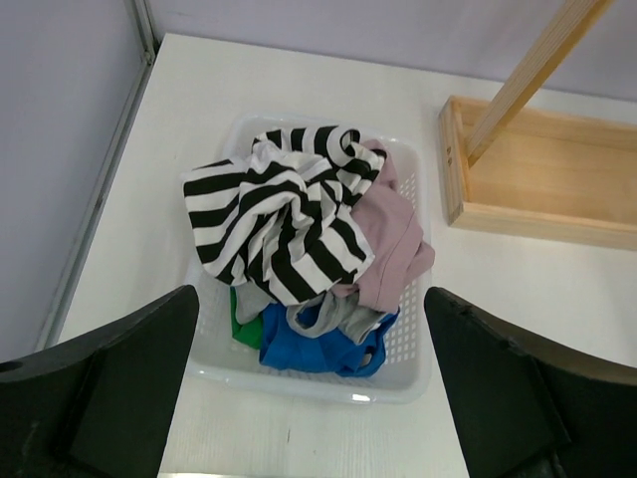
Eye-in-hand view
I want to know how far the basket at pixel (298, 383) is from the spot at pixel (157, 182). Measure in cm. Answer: 37.0 centimetres
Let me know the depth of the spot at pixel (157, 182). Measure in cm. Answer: 57.1 centimetres
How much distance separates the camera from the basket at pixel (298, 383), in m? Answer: 0.374 metres
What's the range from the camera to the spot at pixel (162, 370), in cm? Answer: 11.1 centimetres
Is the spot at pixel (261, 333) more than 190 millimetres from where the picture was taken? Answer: Yes
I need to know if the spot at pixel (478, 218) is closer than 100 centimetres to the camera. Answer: Yes
